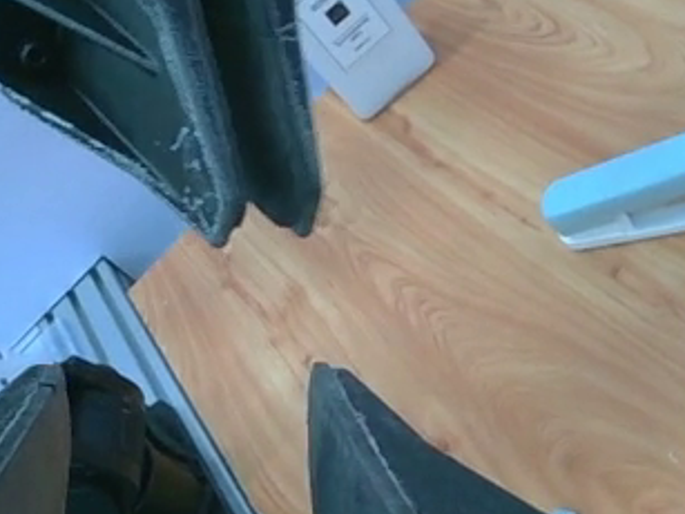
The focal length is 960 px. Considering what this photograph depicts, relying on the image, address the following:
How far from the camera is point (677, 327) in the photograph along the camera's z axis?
0.534 meters

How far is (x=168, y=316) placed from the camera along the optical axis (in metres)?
0.775

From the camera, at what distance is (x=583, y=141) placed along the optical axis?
0.640 m

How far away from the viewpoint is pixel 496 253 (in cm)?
62.6

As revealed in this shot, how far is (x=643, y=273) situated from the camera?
1.844 feet

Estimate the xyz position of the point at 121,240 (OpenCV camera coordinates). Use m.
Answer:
(-0.208, -0.016, 0.873)

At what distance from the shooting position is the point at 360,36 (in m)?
0.717

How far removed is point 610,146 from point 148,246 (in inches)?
17.31

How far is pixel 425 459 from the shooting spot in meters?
0.103

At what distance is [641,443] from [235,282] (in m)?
0.344

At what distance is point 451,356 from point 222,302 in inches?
8.56

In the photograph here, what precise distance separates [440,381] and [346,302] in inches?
4.16

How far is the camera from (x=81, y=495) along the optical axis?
0.527m

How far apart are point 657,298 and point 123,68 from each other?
1.358 ft

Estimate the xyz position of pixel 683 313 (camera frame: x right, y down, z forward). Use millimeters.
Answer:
(175, 30, 536)

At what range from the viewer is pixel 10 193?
79.6 cm

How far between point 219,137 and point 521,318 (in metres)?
0.433

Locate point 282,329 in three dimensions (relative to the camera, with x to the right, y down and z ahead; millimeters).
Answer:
(-46, 52, 694)
